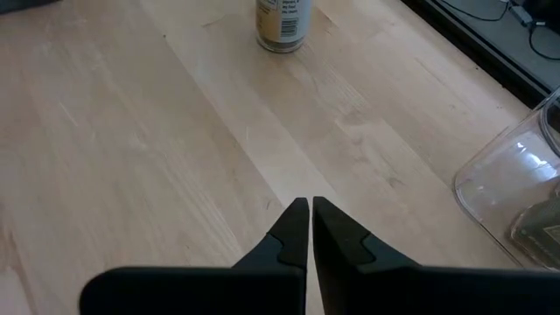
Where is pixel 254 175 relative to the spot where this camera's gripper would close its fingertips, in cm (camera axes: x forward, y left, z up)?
(14.8, 3.6, 0.4)

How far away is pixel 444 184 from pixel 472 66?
0.577 ft

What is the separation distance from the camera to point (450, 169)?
0.279 metres

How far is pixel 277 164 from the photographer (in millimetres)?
264

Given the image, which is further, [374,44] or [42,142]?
[374,44]

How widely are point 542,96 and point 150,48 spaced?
17.36 inches

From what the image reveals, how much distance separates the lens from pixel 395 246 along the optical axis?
0.791 ft

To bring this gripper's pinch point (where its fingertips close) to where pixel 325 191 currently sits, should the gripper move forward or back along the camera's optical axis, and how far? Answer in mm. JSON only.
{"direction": "forward", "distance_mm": 148}

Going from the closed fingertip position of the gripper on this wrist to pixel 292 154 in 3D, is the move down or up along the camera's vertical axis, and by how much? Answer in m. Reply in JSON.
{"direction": "up", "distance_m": 0.023}

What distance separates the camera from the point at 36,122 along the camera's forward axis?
259 mm

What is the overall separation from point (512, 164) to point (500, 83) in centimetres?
11.0

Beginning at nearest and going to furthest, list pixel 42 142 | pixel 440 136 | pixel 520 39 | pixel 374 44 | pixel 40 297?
1. pixel 40 297
2. pixel 42 142
3. pixel 440 136
4. pixel 374 44
5. pixel 520 39

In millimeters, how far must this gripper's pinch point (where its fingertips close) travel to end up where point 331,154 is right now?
170

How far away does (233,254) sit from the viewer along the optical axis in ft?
0.742

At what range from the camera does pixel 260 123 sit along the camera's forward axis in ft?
0.924

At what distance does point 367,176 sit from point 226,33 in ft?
0.745

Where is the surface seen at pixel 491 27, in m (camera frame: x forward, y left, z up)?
(1.782, -1.320, 0.831)

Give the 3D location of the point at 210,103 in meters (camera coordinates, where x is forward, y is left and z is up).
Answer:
(0.286, 0.073, 0.056)

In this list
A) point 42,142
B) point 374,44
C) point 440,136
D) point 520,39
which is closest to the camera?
point 42,142

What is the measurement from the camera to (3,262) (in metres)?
0.209

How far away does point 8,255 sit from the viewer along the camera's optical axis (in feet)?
0.692

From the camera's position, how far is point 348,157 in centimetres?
27.4

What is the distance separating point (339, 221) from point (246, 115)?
21.8 centimetres

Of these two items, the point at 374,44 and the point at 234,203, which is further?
the point at 374,44

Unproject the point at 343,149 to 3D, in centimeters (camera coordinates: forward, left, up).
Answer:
(27.8, -5.9, 0.9)

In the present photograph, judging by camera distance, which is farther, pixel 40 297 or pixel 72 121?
pixel 72 121

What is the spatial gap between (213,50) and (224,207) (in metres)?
0.182
